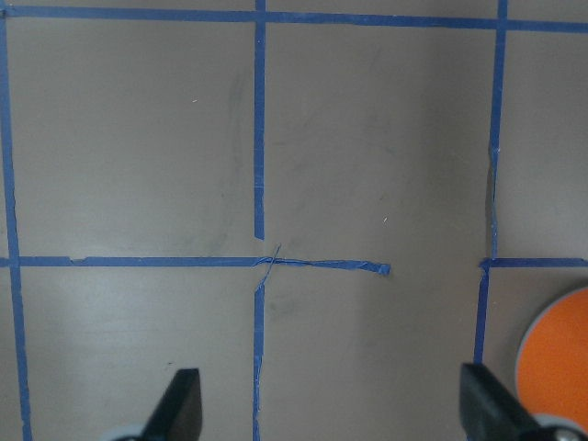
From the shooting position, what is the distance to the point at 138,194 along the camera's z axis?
0.421 metres

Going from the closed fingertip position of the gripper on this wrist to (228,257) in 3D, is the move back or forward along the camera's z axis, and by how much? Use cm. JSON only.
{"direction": "forward", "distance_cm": 27.4}

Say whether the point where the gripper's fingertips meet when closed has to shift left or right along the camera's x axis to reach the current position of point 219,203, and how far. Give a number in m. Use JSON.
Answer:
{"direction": "left", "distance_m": 0.088}

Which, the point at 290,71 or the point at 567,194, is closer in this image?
the point at 290,71

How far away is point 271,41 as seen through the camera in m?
0.407

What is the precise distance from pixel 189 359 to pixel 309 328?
0.129m

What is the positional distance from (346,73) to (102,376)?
0.397 m

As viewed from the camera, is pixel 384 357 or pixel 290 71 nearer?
pixel 290 71

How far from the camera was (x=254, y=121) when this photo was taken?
417 mm

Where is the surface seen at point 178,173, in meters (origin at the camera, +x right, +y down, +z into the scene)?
(-0.115, -0.048, 0.420)

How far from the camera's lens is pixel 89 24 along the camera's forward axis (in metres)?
0.398

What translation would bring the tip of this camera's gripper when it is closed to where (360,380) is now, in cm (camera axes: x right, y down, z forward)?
(5.8, 11.3, 29.8)

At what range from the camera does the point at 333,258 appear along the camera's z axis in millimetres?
439

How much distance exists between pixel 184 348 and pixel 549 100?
1.479ft

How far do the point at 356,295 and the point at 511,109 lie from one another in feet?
0.801

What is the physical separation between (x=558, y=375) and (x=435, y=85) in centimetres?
33.1

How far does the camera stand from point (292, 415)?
46.0 centimetres

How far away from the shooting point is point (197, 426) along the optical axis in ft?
0.467

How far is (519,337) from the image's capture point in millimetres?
460

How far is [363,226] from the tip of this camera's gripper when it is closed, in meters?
0.286

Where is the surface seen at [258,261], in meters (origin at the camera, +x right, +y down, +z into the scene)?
(-0.037, 0.040, 0.436)

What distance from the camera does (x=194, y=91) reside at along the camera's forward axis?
0.411 metres

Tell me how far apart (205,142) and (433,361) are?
0.331 m

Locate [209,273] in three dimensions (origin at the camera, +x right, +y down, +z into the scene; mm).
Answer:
(-88, 52, 435)
